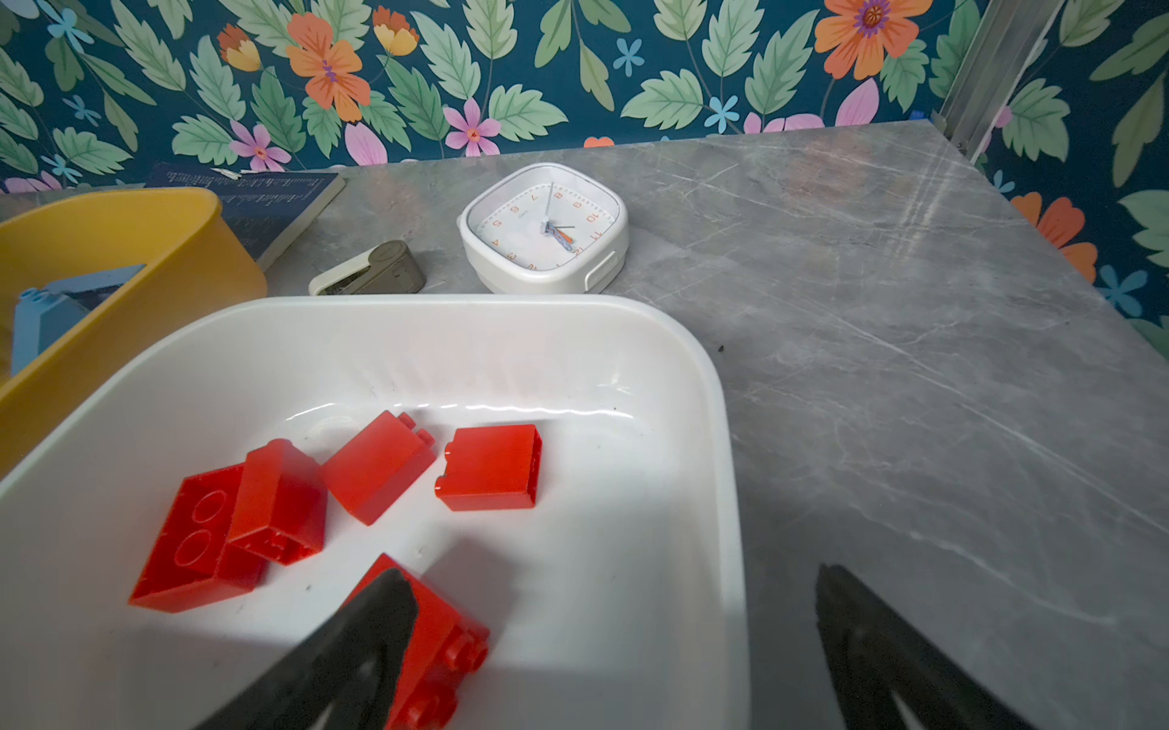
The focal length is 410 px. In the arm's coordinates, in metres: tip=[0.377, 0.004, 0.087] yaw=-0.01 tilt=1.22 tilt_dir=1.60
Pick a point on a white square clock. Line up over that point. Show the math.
White square clock: at (545, 226)
Going straight down, the gripper lands at: (624, 653)
Gap right in the picture ≈ -0.041 m
Gap up in the picture ≈ 0.200 m
Picture right, in the arm's axes = (cos(yaw), sin(yaw)) = (cos(-0.01), sin(-0.01)) = (1.000, -0.010)
Picture up, in the arm's axes = (-sin(yaw), cos(yaw)) = (0.010, 1.000)
Move = gap right × picture right + gap up × picture up = -0.041 × (1.000, -0.010) + 0.200 × (0.010, 1.000) = (-0.039, 0.200) m
New position = tip + move = (0.377, 0.004) + (-0.039, 0.200) = (0.338, 0.204) m
Length of the move = √((-0.039)² + 0.200²) = 0.204 m
Lined up already (within 0.02 m)? 0.204 ≥ 0.02, so no
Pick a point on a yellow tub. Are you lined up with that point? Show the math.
Yellow tub: at (189, 241)
Going straight down, the gripper lands at: (624, 653)
Gap right in the picture ≈ -0.237 m
Gap up in the picture ≈ 0.170 m
Picture right, in the arm's axes = (cos(yaw), sin(yaw)) = (cos(-0.01), sin(-0.01)) = (1.000, -0.010)
Picture up, in the arm's axes = (-sin(yaw), cos(yaw)) = (0.010, 1.000)
Move = gap right × picture right + gap up × picture up = -0.237 × (1.000, -0.010) + 0.170 × (0.010, 1.000) = (-0.235, 0.172) m
New position = tip + move = (0.377, 0.004) + (-0.235, 0.172) = (0.142, 0.176) m
Length of the move = √((-0.235)² + 0.172²) = 0.291 m
Lined up (within 0.02 m)? 0.291 ≥ 0.02, so no
